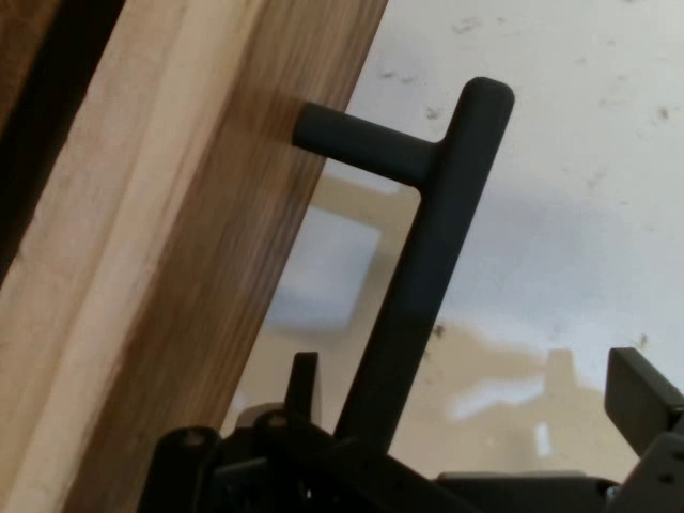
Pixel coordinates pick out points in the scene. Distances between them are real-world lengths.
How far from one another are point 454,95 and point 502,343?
0.320 feet

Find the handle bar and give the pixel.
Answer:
[434, 257]

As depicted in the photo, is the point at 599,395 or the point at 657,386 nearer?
the point at 657,386

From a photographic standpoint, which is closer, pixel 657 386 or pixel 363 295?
pixel 657 386

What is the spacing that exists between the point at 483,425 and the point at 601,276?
0.227ft

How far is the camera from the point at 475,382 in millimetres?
236

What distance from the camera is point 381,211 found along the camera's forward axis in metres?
0.25

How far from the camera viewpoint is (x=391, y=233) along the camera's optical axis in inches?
9.77

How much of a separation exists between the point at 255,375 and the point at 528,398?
10.1 cm

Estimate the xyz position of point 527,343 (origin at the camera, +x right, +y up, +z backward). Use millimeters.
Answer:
(67, -32, -236)

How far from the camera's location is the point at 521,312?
0.24 metres

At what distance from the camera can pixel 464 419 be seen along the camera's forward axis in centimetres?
23.5

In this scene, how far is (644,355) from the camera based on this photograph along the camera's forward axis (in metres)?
0.23

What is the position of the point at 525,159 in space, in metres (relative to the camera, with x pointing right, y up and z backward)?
(0.069, 0.036, -0.246)

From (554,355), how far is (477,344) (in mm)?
27

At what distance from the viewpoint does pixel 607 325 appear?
0.766ft

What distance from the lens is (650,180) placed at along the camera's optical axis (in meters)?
0.24

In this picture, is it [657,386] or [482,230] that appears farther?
[482,230]
